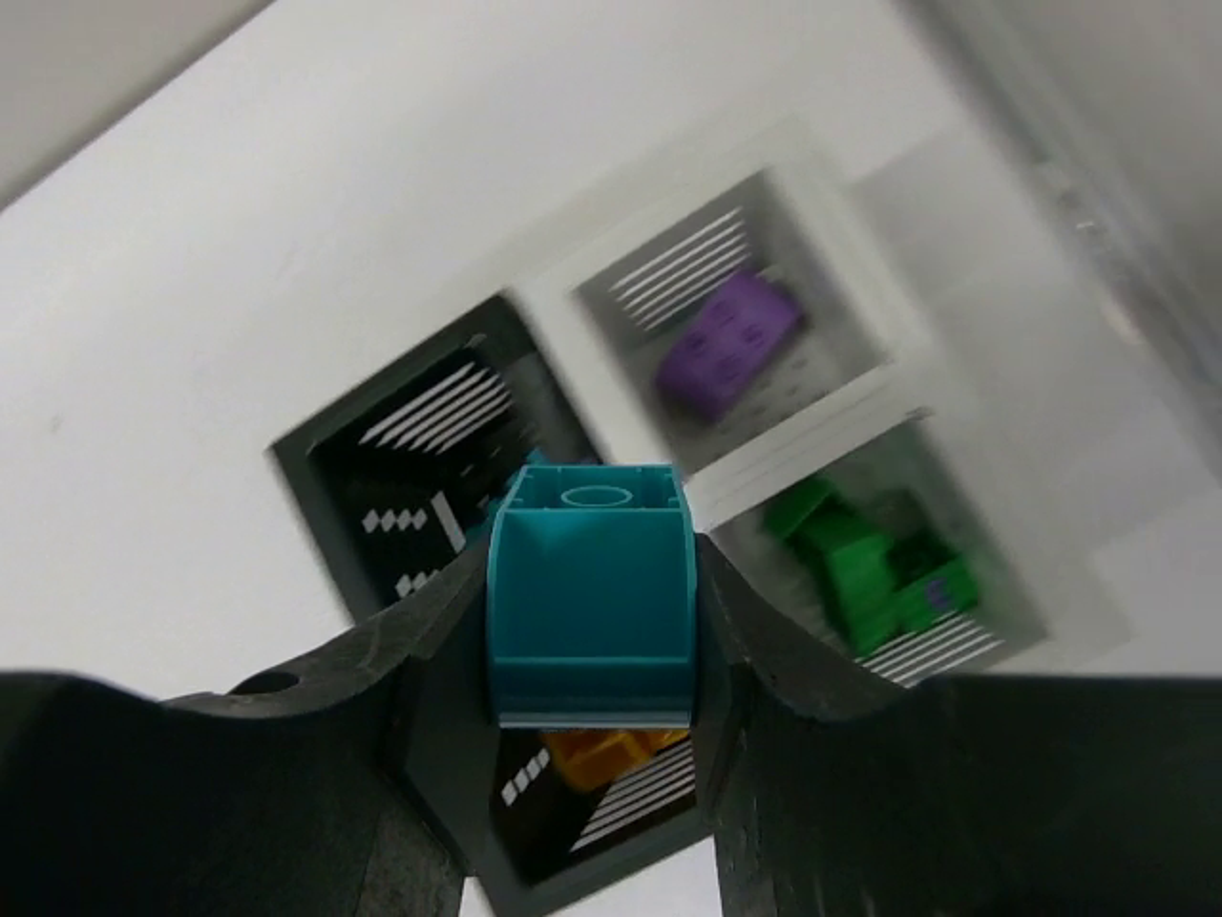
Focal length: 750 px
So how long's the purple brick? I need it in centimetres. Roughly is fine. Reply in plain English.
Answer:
Maybe 6 cm.
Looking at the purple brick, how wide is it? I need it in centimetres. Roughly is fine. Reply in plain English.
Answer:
About 3 cm across.
